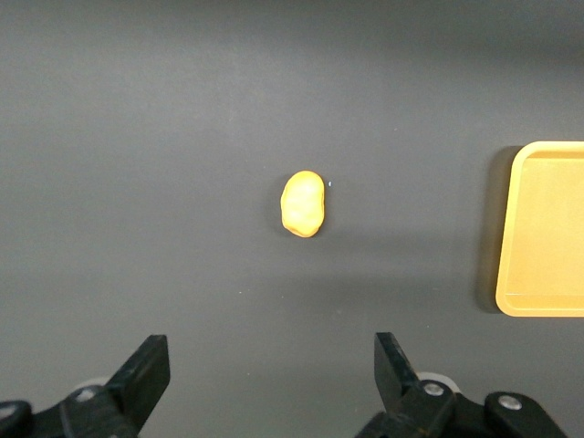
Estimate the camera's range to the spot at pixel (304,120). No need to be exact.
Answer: 51 cm
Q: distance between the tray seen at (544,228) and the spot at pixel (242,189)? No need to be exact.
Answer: 47 cm
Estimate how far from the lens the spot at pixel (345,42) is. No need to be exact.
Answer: 49 cm
